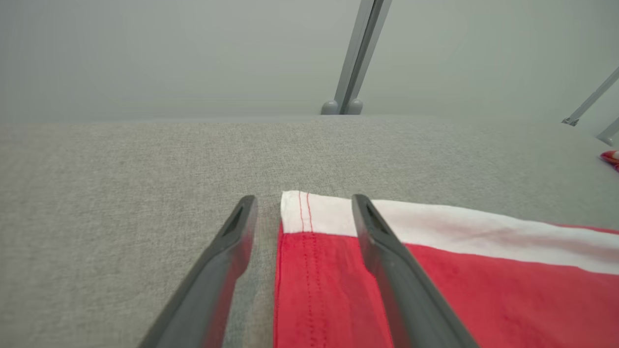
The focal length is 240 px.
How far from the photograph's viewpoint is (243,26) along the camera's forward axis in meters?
0.425

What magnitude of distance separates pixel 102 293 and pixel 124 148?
0.119 metres

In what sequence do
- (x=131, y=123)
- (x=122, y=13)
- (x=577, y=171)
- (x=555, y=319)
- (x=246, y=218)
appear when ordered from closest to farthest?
(x=246, y=218) → (x=555, y=319) → (x=131, y=123) → (x=577, y=171) → (x=122, y=13)

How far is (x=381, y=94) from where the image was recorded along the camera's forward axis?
2.068ft

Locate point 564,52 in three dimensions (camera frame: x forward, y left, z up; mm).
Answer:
(680, -756, 361)

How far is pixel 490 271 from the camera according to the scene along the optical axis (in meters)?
0.130

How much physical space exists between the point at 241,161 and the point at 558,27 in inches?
36.11

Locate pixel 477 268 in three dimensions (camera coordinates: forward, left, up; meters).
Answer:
(0.130, -0.095, -0.053)

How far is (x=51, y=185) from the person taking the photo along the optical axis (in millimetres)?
147

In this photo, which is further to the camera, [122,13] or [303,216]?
[122,13]

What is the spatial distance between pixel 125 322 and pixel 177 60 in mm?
453

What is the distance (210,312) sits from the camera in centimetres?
5.8

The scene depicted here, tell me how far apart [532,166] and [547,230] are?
0.160m

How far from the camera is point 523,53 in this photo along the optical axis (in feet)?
2.120

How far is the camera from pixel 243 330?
103 millimetres

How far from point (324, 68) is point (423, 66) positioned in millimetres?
265

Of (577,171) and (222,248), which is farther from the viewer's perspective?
(577,171)

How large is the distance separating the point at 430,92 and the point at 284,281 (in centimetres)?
70.4

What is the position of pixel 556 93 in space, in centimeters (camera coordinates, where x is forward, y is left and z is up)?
(80.2, -85.5, 28.2)

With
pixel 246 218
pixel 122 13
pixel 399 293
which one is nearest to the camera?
pixel 399 293

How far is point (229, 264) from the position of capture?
0.072 meters

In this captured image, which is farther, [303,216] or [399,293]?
[303,216]

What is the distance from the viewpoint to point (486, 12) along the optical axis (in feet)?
1.769
